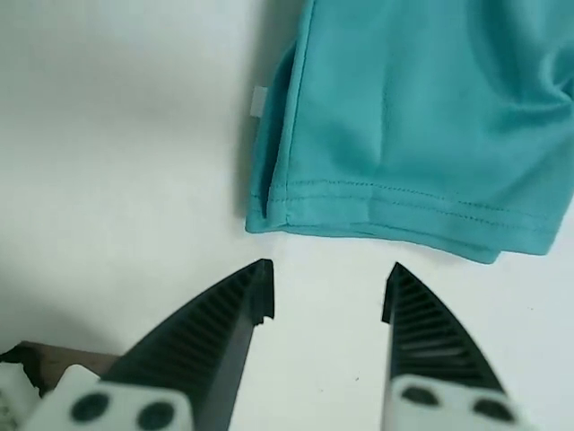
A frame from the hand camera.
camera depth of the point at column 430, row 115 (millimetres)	183
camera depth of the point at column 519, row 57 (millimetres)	178
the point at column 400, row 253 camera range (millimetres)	213
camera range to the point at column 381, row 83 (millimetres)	175
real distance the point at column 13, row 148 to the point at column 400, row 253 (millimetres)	186
